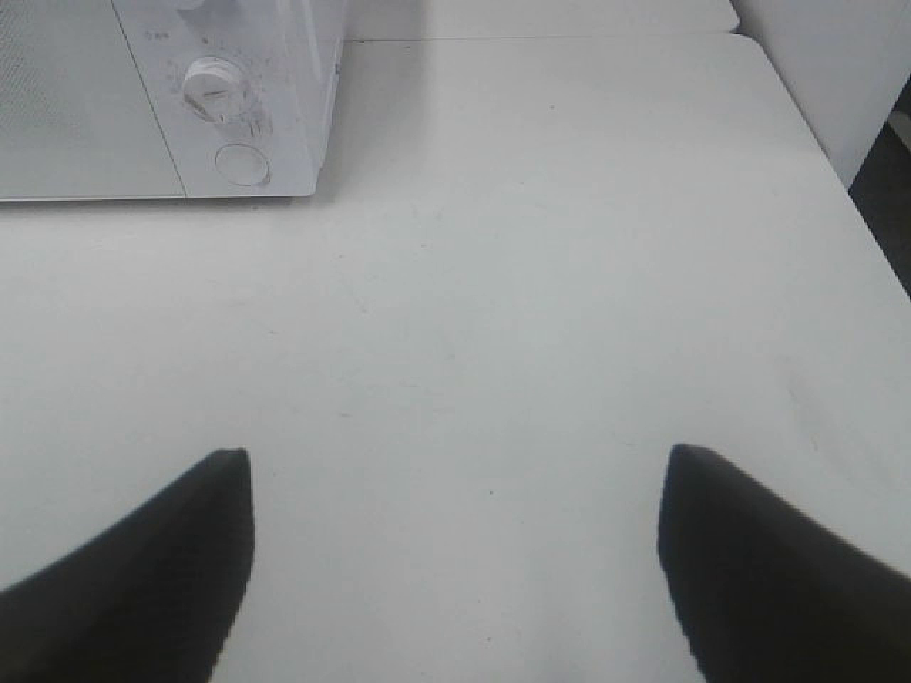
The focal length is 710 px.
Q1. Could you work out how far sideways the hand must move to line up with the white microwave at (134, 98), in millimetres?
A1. 195 millimeters to the left or so.

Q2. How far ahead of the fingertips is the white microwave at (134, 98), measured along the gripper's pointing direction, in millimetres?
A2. Around 376 millimeters to go.

